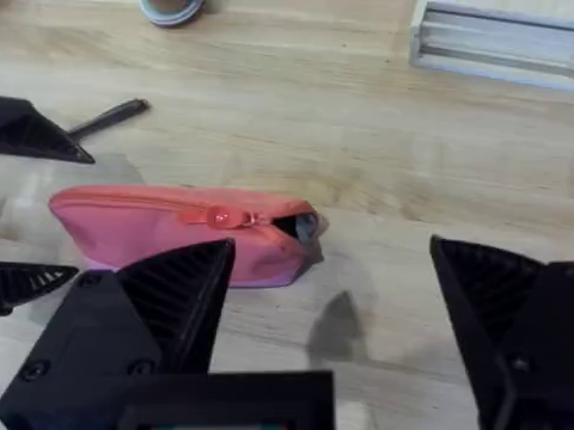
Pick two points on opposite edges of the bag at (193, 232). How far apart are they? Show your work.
Actual span ≈ 22.6 cm
Edge pixels: (55, 215), (315, 247)
Span in pixels = sqrt((315 - 55)^2 + (247 - 215)^2) = 262 px
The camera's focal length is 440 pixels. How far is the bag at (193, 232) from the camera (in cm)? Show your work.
Distance = focal length * actual span / span in pixels = 440 * 22.6 / 262 = 38.0 cm
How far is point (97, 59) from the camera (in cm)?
53.1
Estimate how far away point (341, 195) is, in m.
0.434
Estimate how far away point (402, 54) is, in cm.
47.9
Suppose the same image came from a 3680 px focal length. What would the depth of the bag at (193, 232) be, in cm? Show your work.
Distance = focal length * actual span / span in pixels = 3680 * 22.6 / 262 = 317.4 cm
